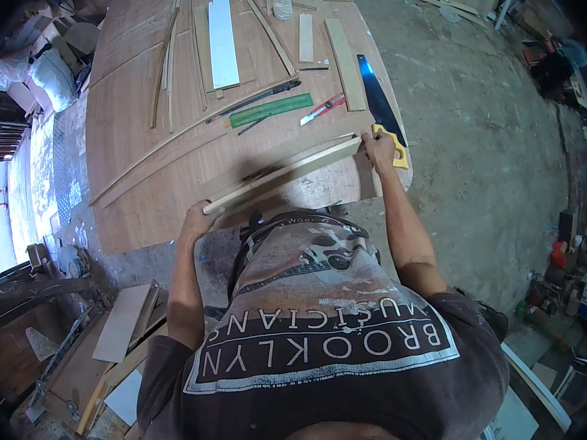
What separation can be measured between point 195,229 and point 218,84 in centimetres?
44.9

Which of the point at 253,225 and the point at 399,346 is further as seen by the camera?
the point at 253,225

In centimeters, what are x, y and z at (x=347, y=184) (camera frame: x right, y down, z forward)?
(16.2, -10.6, 65.9)

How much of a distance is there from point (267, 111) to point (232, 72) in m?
0.178

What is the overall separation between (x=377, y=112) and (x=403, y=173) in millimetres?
212

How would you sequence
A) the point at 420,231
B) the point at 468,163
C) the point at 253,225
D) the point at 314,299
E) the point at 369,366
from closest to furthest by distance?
the point at 369,366, the point at 314,299, the point at 420,231, the point at 253,225, the point at 468,163

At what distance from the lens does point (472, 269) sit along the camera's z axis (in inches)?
61.24

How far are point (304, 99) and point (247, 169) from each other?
0.277 m

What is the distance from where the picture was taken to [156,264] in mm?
1515

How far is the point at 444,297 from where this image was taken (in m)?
0.253

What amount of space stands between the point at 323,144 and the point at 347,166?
0.324 ft

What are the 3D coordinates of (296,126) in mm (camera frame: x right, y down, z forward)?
(9, -279, 635)

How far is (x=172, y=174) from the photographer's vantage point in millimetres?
657

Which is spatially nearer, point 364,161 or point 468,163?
point 364,161

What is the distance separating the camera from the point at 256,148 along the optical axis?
63.9 centimetres

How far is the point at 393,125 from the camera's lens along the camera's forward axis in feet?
2.028

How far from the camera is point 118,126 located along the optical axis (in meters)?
0.634

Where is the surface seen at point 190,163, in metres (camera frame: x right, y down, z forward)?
(-0.325, -0.182, 0.650)

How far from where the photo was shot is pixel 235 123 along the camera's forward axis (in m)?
0.622

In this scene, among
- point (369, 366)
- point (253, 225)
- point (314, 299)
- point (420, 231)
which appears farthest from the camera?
point (253, 225)

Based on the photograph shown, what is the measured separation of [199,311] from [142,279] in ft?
5.126

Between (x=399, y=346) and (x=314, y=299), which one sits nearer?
(x=399, y=346)

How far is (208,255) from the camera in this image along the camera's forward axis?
1474 millimetres
